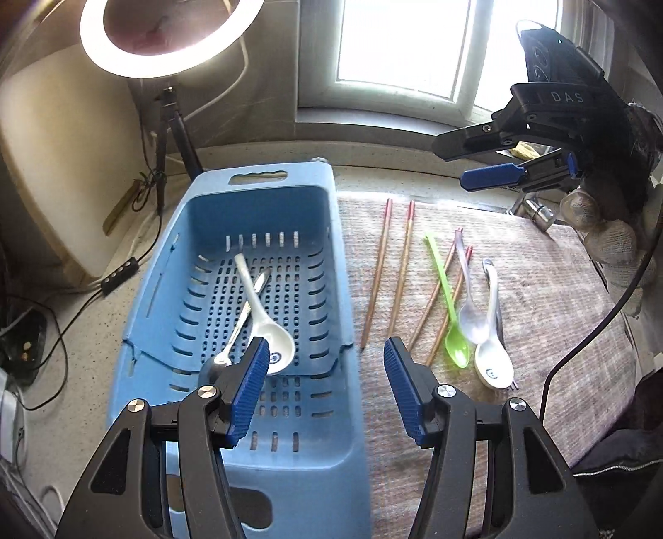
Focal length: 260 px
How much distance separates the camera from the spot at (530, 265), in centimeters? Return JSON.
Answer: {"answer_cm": 28.7}
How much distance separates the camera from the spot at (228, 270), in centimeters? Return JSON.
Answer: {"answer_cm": 29.1}
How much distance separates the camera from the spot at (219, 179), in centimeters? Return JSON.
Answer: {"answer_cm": 28.4}
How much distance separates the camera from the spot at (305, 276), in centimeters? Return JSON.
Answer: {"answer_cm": 28.3}
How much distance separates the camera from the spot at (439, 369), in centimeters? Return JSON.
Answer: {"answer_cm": 20.3}
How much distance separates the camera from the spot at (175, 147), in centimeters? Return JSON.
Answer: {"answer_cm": 40.1}
